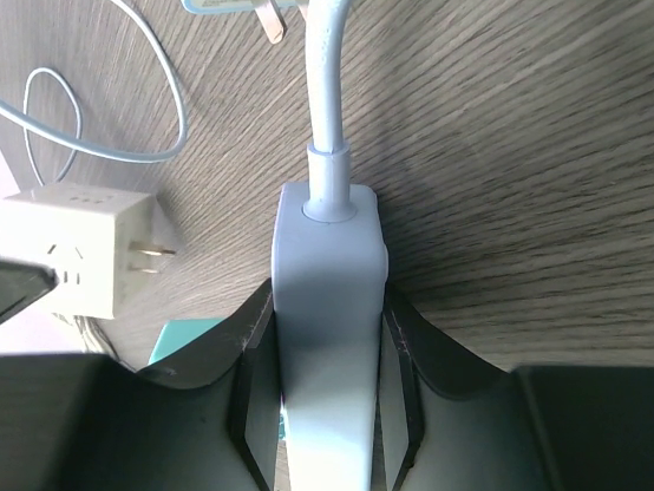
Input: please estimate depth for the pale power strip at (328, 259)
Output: Approximately 10.6 centimetres.
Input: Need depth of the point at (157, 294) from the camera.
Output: It's 37.6 centimetres away.
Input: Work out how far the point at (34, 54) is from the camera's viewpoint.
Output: About 38.3 centimetres from the camera.
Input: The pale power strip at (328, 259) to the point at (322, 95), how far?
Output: Around 3.6 centimetres, point to point.
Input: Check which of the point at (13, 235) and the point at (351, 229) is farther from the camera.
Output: The more distant is the point at (13, 235).
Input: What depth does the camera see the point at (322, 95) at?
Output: 9.7 centimetres.
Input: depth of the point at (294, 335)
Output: Roughly 11.6 centimetres from the viewpoint.
